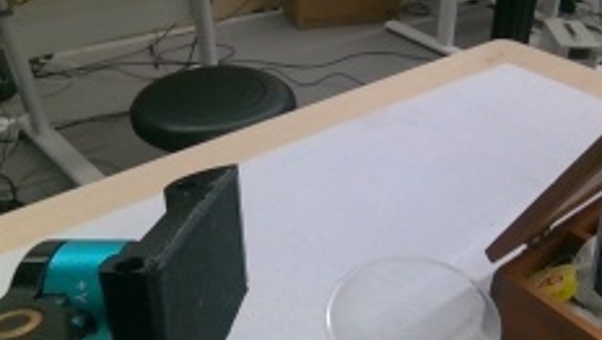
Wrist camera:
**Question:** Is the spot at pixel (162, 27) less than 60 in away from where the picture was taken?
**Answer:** no

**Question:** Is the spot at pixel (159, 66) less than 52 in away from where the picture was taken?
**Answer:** no

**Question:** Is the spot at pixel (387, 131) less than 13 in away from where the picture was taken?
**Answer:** no

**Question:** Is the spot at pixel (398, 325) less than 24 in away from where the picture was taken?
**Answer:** yes

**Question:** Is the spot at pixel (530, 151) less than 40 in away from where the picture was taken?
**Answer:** yes

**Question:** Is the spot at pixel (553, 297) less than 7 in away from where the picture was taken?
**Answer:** no

